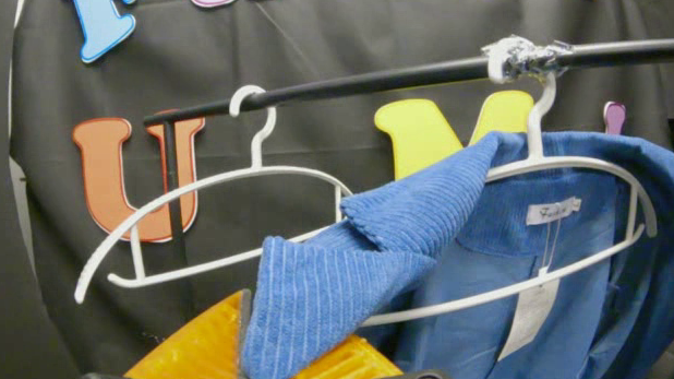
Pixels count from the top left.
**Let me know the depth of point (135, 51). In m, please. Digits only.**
0.536

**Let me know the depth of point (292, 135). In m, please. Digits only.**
0.577

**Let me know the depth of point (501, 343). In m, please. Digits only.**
0.227

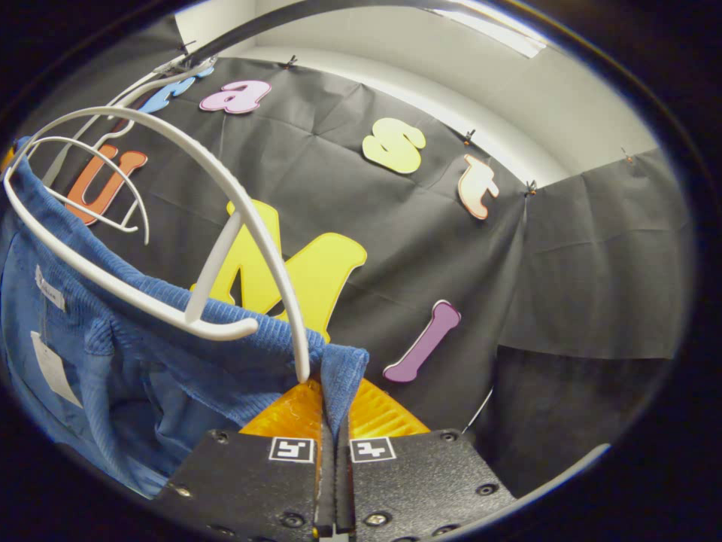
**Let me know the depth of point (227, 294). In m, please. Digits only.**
0.464

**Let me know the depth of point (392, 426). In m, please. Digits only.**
0.078

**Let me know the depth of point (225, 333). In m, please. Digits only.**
0.109

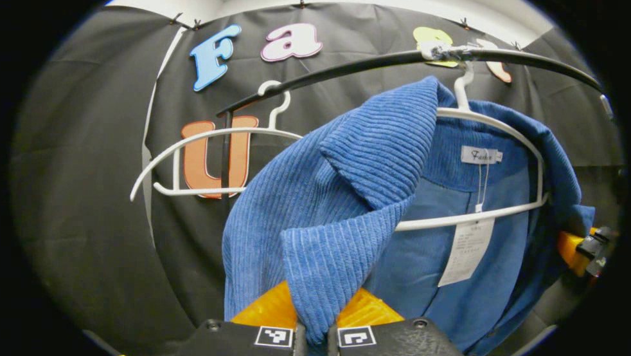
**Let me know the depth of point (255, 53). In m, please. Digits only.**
0.557

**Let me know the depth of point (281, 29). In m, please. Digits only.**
0.554

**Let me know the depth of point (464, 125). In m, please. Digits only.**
0.127

